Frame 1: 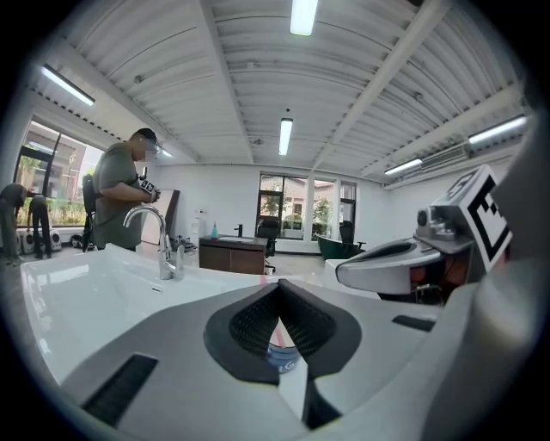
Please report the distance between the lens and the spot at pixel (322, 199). Maybe 3.9 m.
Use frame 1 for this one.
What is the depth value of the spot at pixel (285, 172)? The depth is 3.8 m.
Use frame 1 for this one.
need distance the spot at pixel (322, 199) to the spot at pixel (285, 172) Close to 1.4 m.
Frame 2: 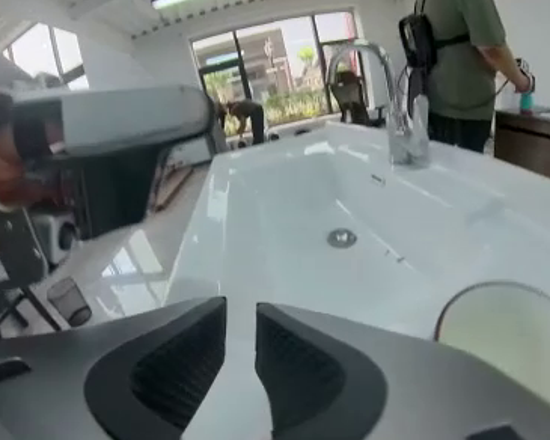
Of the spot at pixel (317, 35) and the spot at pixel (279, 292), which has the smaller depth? Pretty sure it's the spot at pixel (279, 292).
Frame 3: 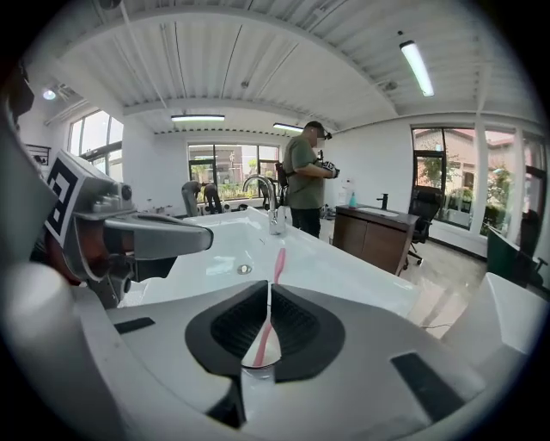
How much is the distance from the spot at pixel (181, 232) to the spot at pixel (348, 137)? They're about 4.4 m apart.
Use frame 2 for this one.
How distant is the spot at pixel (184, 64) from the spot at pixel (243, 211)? Approximately 4.3 m.
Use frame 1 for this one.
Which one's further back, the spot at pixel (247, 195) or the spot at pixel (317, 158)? The spot at pixel (247, 195), by depth.
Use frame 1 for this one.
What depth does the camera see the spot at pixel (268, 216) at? I'd say 3.9 m.
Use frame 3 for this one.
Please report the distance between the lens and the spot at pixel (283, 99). Somewhere near 2.1 m.
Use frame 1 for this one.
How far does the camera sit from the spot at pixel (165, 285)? Looks like 0.3 m.
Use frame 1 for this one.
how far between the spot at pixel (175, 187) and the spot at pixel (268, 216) Somewhere around 3.2 m.
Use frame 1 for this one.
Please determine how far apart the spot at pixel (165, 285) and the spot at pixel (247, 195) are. Roughly 3.6 m.
